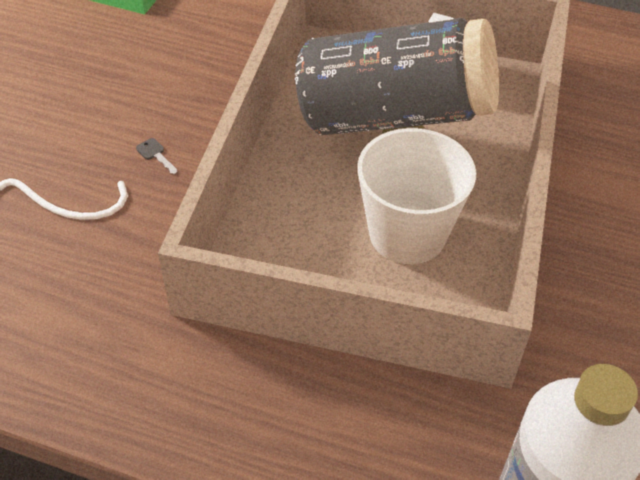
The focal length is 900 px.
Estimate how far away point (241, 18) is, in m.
0.920
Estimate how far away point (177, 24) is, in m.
0.912
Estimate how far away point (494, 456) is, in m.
0.613
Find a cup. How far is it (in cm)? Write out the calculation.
Position in the image: (413, 184)
Edge pixels: (377, 250), (436, 132)
Apparent size = sqrt((436 - 377)^2 + (250 - 132)^2) = 132 px
Actual size ≈ 10.4 cm
Distance = focal length * actual size / apparent size = 900 * 10.4 / 132 = 70.9 cm
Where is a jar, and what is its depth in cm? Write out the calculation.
Position in the image: (398, 77)
Edge pixels: (296, 88), (497, 65)
Apparent size = sqrt((497 - 296)^2 + (88 - 65)^2) = 202 px
Actual size ≈ 16.2 cm
Distance = focal length * actual size / apparent size = 900 * 16.2 / 202 = 72.2 cm
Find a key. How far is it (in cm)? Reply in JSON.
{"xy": [155, 152], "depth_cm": 79.1}
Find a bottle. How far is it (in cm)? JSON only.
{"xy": [579, 430], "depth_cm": 47.8}
